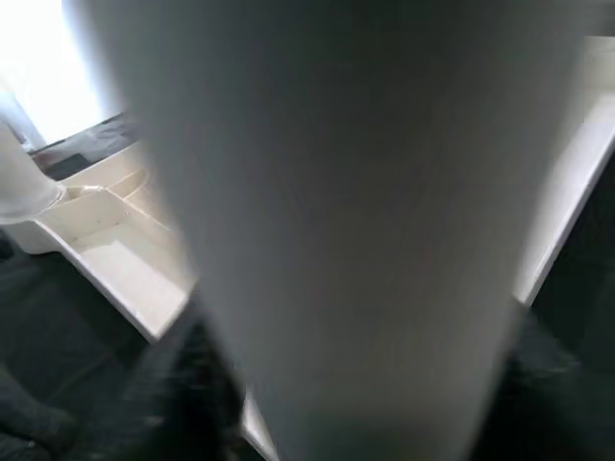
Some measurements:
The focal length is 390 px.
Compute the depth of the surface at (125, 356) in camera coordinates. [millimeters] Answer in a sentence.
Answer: The distance from the camera to the surface at (125, 356) is 247 mm.
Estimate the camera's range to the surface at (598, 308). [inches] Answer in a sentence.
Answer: The surface at (598, 308) sits 8.2 in from the camera.
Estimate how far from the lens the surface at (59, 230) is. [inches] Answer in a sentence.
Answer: The distance between the lens and the surface at (59, 230) is 12.3 in.
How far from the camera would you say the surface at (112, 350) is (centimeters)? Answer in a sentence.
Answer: In this image, the depth of the surface at (112, 350) is roughly 25.3 cm.
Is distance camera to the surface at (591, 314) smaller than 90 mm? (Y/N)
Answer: N
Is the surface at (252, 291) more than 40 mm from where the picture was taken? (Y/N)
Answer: Y
